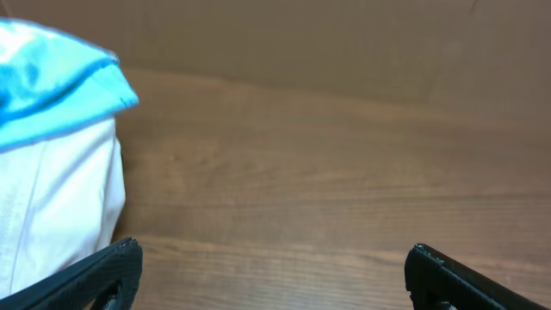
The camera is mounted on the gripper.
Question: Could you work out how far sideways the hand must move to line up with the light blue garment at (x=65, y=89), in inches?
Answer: It comes to 7 inches to the left.

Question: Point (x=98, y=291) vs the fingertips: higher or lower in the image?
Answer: Point (x=98, y=291) is lower in the image.

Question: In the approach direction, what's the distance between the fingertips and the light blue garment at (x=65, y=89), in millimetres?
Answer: The light blue garment at (x=65, y=89): 169 millimetres.

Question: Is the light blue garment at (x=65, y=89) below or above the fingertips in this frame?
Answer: In the frame, the light blue garment at (x=65, y=89) is above the fingertips.

